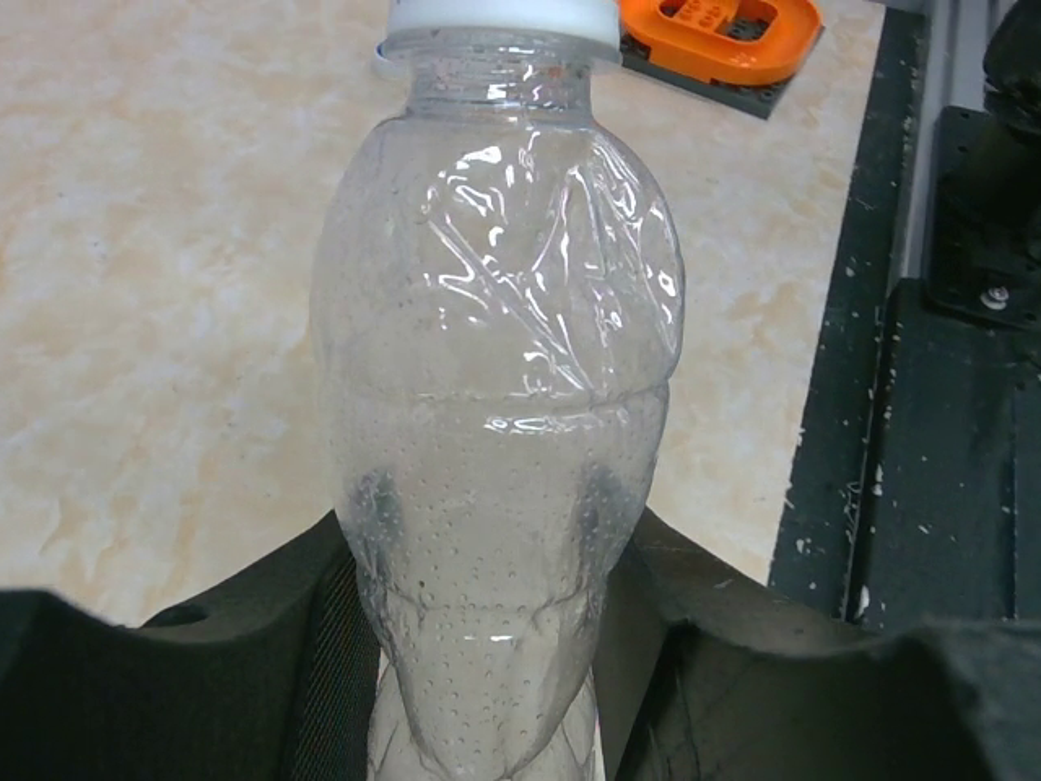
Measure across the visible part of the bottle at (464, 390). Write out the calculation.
Physical size ≈ 4.6 cm
Edge pixels: (319, 390), (667, 390)
Apparent size = 667 - 319 = 348 px
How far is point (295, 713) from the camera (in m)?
0.067
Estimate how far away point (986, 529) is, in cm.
32.8
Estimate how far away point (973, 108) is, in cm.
50.3
